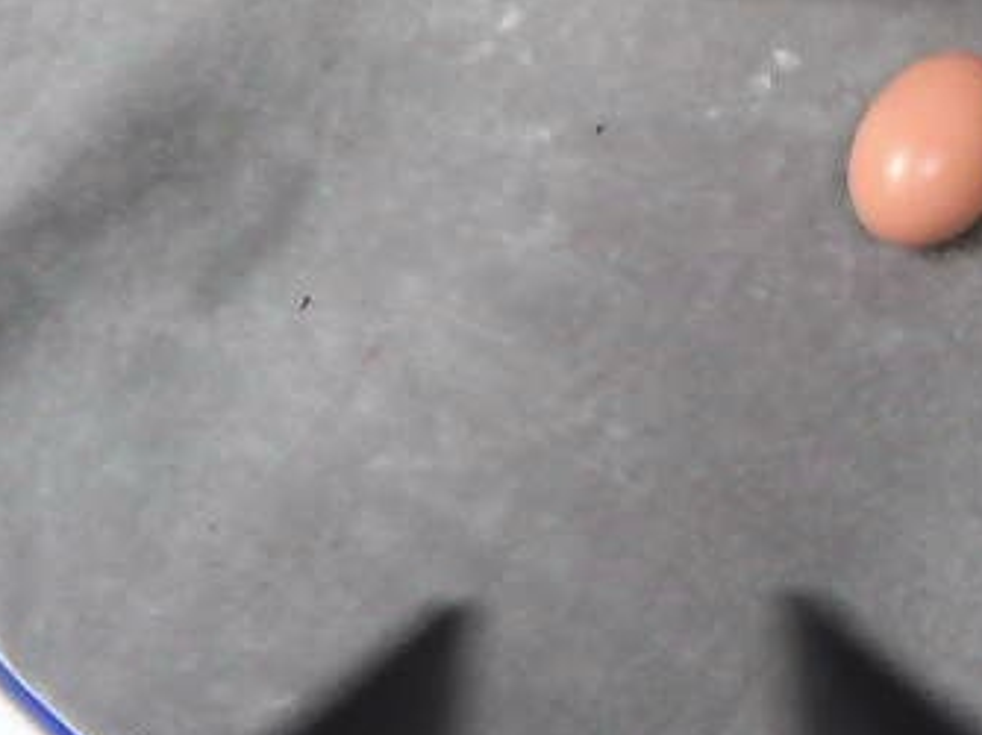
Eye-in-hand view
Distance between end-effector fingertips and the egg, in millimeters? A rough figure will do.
About 253 mm
